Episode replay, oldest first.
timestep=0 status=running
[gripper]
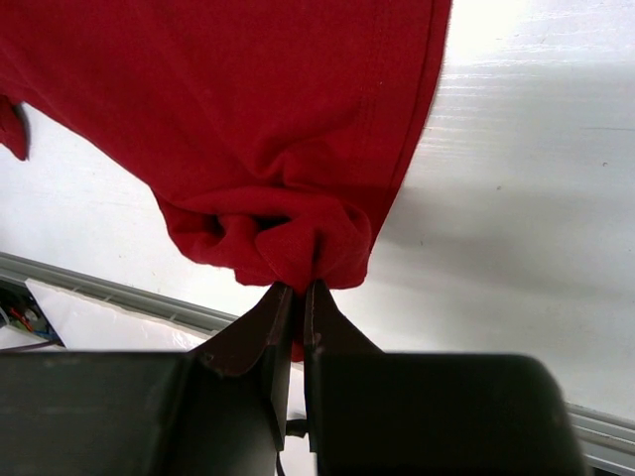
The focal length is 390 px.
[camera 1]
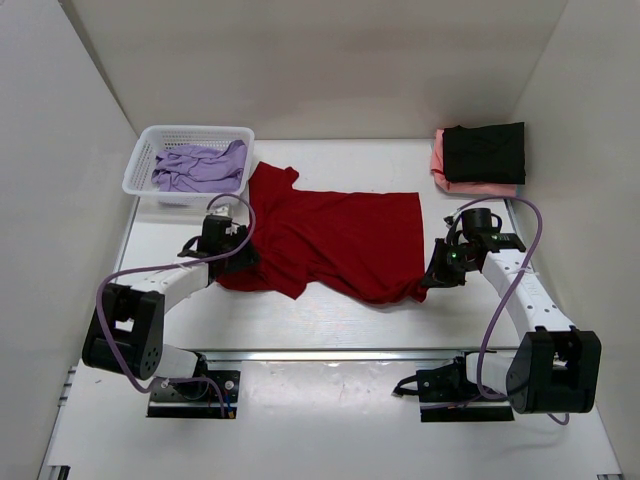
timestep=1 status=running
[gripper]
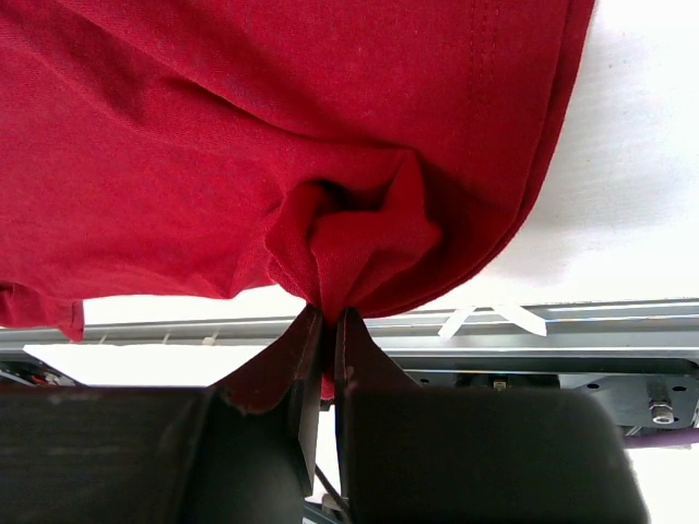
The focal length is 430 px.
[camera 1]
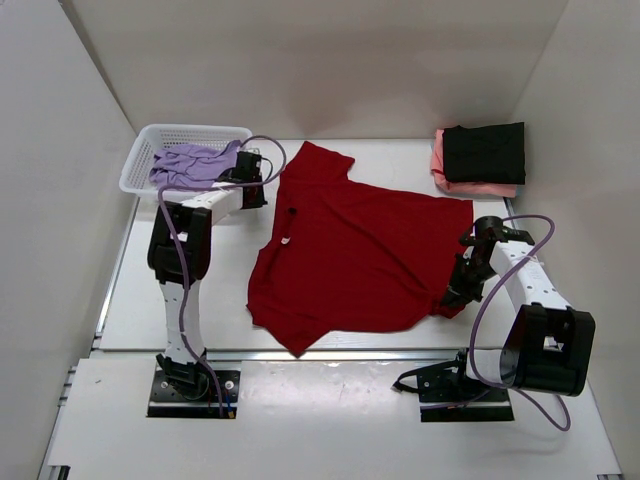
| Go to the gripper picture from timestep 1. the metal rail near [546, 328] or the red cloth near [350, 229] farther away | The metal rail. |
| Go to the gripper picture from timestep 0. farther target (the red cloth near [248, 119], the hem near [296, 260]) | The red cloth. |
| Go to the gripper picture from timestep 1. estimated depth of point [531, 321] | 24.2cm. |
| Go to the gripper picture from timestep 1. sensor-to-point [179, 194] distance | 20.8cm. |
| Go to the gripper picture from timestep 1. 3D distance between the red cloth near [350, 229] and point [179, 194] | 11.0cm. |
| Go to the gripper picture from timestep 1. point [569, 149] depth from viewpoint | 14.4cm. |
